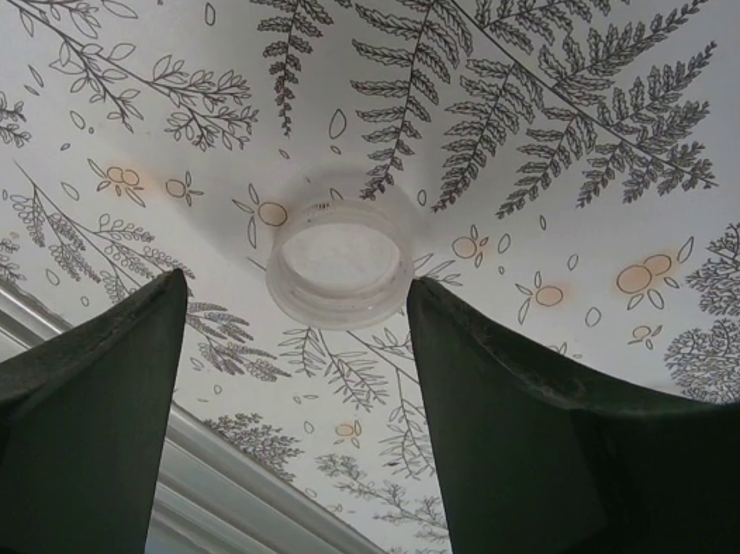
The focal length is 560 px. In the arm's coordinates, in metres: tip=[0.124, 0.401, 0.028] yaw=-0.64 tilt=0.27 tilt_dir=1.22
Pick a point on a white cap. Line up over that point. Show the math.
White cap: pixel (339, 263)
Where the gripper would land: (300, 255)
Offset right in the picture: about 0.012 m
Offset up in the picture: about -0.002 m
Picture right, in the arm's axes = (cos(yaw), sin(yaw)) = (cos(-0.64), sin(-0.64)) = (0.802, -0.597)
Picture up, in the arm's axes = (-sin(yaw), cos(yaw)) = (0.597, 0.802)
Move = offset right * picture right + offset up * picture up = 0.012 * (0.802, -0.597) + (-0.002) * (0.597, 0.802) = (0.008, -0.009) m
New position = tip + move = (0.124, 0.401) + (0.008, -0.009) = (0.132, 0.392) m
Distance to move = sqrt(0.008^2 + (-0.009)^2) = 0.012 m
Lined up to begin with (within 0.02 m)? 0.012 < 0.02, so yes
